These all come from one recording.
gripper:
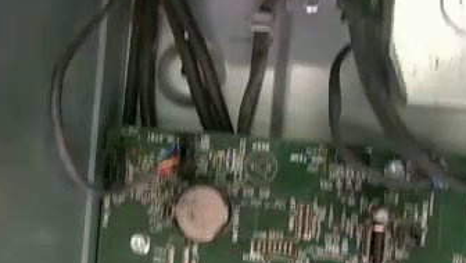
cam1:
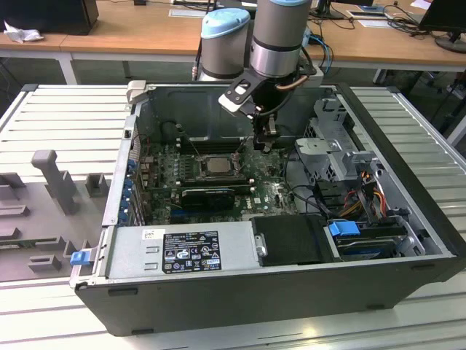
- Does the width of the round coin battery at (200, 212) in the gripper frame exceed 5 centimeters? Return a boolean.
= False
